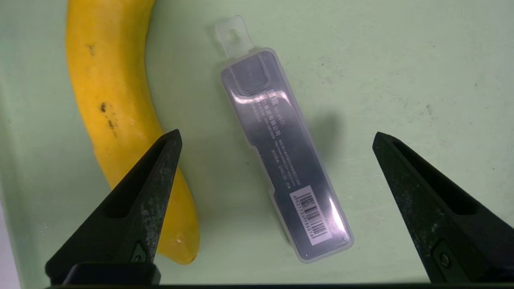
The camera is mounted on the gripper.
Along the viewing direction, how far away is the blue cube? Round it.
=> not in view
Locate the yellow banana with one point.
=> (117,121)
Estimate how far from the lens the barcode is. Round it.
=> 6 inches
